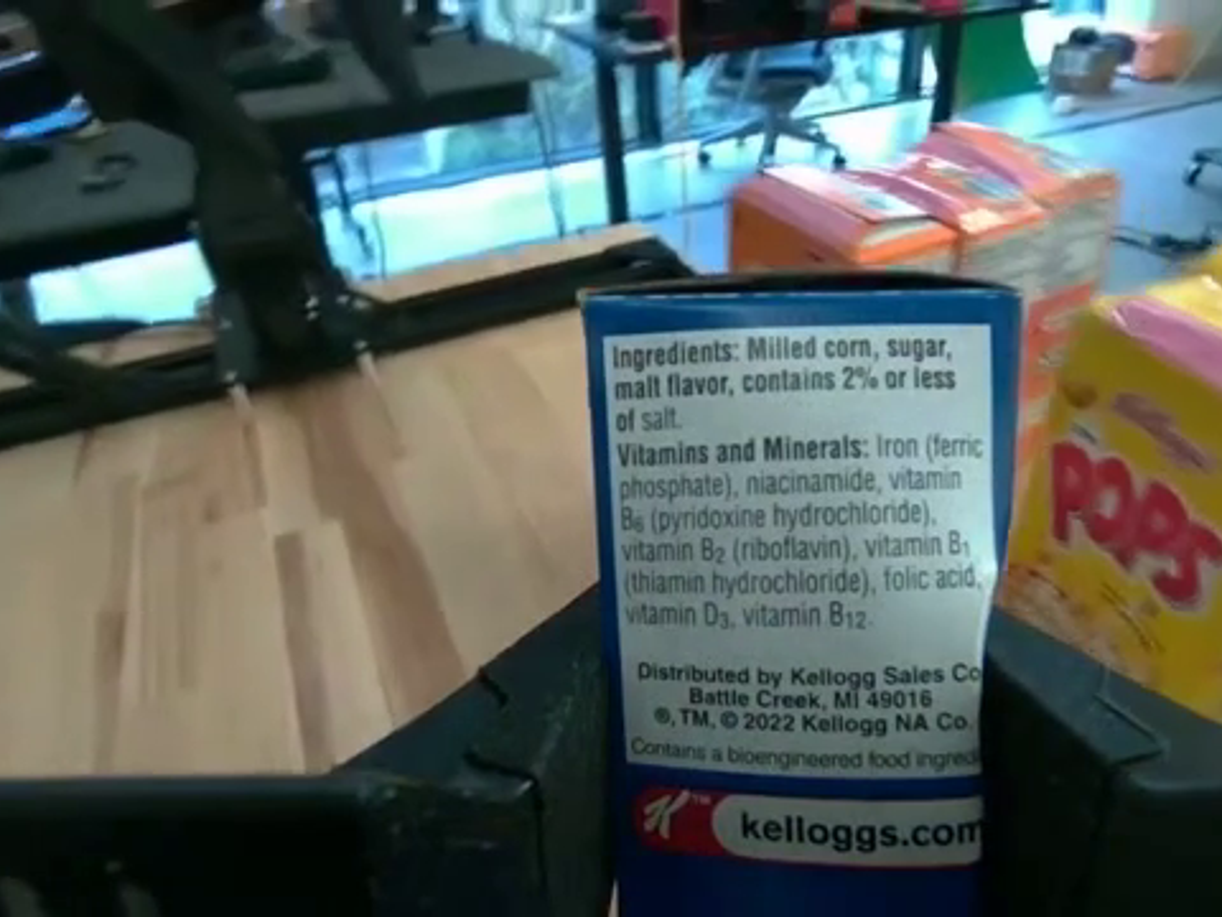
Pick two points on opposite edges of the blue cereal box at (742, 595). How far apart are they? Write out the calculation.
Actual size ≈ 3.8 cm
Edges: (601, 598), (991, 592)
Size in the image = √((991 - 601)² + (598 - 592)²) = 390 px
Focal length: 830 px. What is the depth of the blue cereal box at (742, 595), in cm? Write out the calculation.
Distance from the camera = focal length · actual size / size in the image = 830 · 3.8 / 390 = 8.1 cm
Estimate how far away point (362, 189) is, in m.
3.460
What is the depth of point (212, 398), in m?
0.711
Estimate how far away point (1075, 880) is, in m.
0.062
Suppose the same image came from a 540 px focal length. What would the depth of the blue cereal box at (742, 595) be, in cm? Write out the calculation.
Distance from the camera = focal length · actual size / size in the image = 540 · 3.8 / 390 = 5.3 cm
